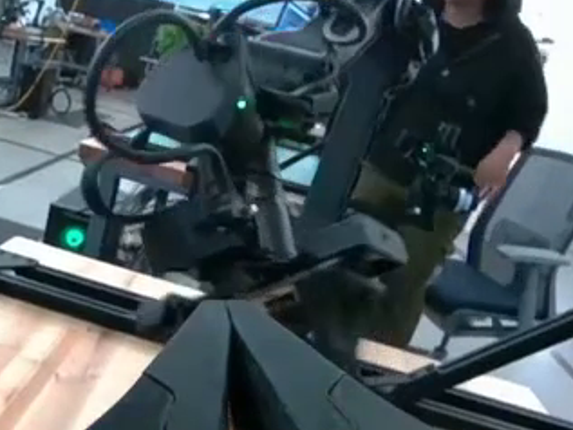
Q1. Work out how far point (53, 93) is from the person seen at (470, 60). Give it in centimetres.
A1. About 496.6 centimetres apart.

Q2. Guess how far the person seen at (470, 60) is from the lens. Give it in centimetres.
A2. Looks like 166.8 centimetres.

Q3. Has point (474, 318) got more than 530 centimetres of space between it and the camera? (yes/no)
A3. no

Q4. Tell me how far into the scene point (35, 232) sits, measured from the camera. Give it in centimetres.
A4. 306.0 centimetres or so.

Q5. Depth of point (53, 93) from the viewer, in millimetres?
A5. Maybe 5659 millimetres.

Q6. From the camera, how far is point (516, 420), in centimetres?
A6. Approximately 72.6 centimetres.

